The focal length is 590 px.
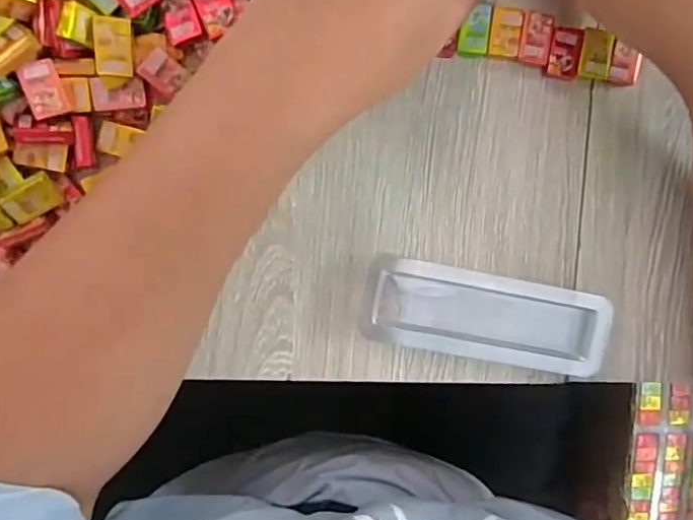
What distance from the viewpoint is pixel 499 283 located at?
336 millimetres

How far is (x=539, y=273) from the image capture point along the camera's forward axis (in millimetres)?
338

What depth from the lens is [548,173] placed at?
33.2 cm

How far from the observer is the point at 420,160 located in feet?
1.075

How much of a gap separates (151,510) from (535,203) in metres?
0.307

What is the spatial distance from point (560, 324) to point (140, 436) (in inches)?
9.39

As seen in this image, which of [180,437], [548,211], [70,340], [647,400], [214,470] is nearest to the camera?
[70,340]

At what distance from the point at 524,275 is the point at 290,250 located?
5.29 inches

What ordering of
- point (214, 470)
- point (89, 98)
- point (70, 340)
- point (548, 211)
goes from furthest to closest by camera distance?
point (214, 470) > point (548, 211) > point (89, 98) > point (70, 340)

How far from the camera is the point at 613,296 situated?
34.0 cm

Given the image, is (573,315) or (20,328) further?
(573,315)

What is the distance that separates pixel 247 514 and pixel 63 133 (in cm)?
25.1

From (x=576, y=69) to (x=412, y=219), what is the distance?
0.398 feet

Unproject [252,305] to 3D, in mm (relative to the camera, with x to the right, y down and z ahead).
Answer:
(-52, 25, 331)

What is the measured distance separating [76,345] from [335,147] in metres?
0.162

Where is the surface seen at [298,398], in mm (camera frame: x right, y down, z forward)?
(-44, 130, 553)

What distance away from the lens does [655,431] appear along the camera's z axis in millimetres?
693

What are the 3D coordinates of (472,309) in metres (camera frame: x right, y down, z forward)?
(0.073, 0.028, 0.336)

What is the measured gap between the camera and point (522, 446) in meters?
0.513

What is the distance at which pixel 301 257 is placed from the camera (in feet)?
1.086

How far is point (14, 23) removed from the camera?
288mm

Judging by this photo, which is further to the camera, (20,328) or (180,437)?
(180,437)
